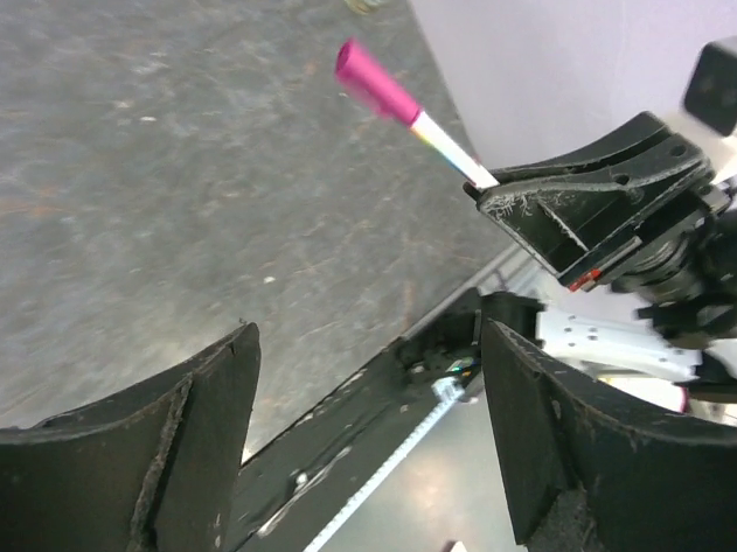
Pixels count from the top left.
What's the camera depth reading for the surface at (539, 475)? Looks like 9.5 cm.
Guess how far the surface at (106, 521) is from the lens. Close to 6.4 cm.
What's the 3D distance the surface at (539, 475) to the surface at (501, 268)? Roughly 71.3 cm in a straight line.
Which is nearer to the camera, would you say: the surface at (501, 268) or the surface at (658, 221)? Closer: the surface at (658, 221)
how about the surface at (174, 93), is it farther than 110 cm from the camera no
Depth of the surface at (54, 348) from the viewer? Somewhere near 38.4 cm.
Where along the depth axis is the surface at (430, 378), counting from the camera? I'd say 62.2 cm.
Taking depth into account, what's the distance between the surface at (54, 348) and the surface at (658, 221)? approx 45.5 cm
